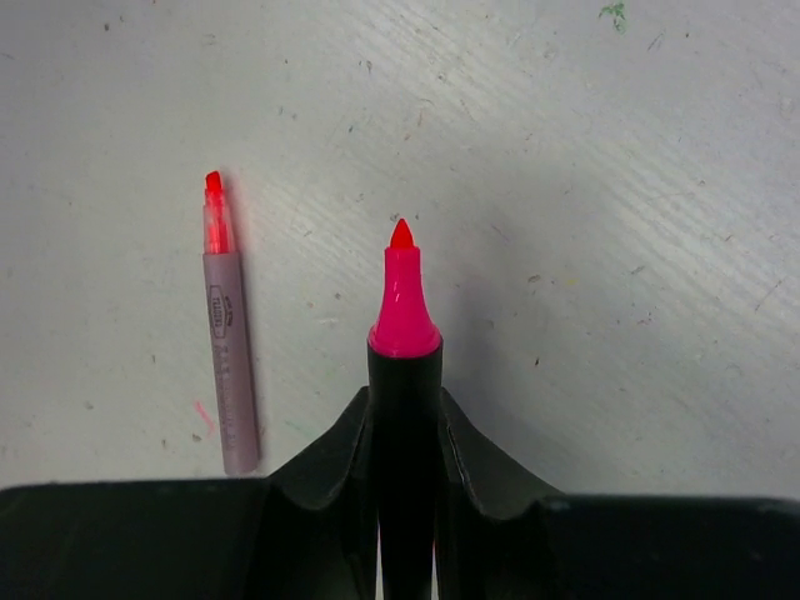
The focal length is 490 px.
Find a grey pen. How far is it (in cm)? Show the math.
Pixel: (220, 259)
Opposite edges: (210, 324), (245, 321)
Apparent size = sqrt((245 - 210)^2 + (324 - 321)^2) = 35 px
Real size ≈ 1.1 cm
Depth = focal length * real size / apparent size = 490 * 1.1 / 35 = 15.4 cm
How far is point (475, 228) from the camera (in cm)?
14.0
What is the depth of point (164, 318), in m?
0.175
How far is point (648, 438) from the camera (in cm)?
13.7
